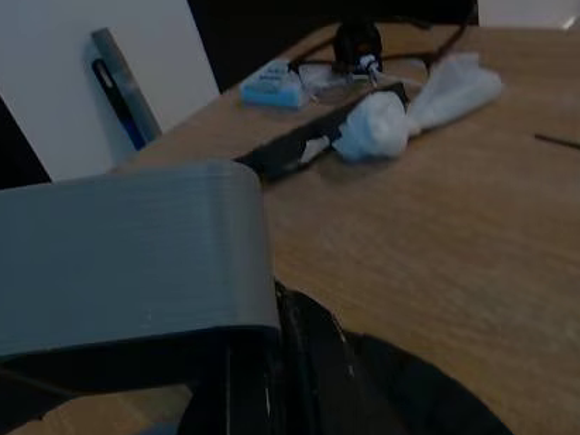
I want to know how far the spot at pixel (110,158) is from the point at (48,276). Use cm. 90.2 centimeters.
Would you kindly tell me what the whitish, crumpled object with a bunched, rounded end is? It looks like a thin plastic bag that has been knotted or bunched up.
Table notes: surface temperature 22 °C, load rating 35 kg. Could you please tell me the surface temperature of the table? 22 °C
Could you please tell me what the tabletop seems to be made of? It seems to be made of wood or a wood-effect material.
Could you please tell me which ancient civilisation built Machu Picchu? Machu Picchu was built by the Inca civilisation.
Estimate, in the real 3D scene, the distance from the spot at pixel (315,120) to the spot at pixel (62,95). Use cm. 53.9 centimeters.
Does the spot at pixel (438,263) appear closer to the camera than the spot at pixel (62,95) in this picture? Answer yes or no. Yes.
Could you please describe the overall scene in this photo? The photo shows a dimly lit tabletop with a few small items towards its far side, including a knotted pale plastic bag, a small light blue item and a dark strip-like object. A large grey part with rounded corners and some black parts fill the lower left foreground. Beyond the table's edge there is a pale surface with a pen-like object and a grey strip.
Which sits in front relative to the camera, the spot at pixel (452,115) or the point at (48,276)? The point at (48,276).
